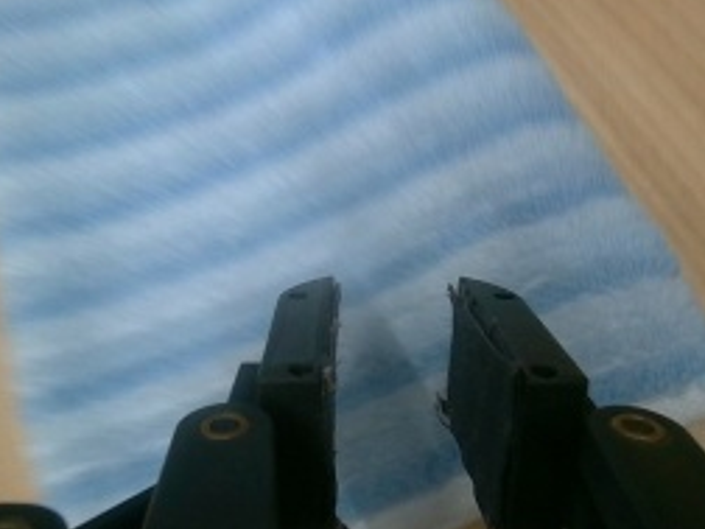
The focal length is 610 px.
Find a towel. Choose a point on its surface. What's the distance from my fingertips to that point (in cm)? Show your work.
Where the fingertips would meet: at (382, 340), depth: about 11.2 cm
Towel: at (255, 130), depth: about 16.4 cm
Ahead = object depth - fingertip depth = 16.4 - 11.2 = 5.2 cm
Right of the fingertips: about -3.0 cm
Down from the fingertips: about -5.4 cm
Straight-line distance = sqrt(ahead^2 + right^2 + down^2) = sqrt(5.2^2 + (-3.0)^2 + (-5.4)^2) = 8.1 cm
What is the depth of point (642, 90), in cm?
15.7
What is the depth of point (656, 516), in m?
0.06
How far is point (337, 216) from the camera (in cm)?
15.1
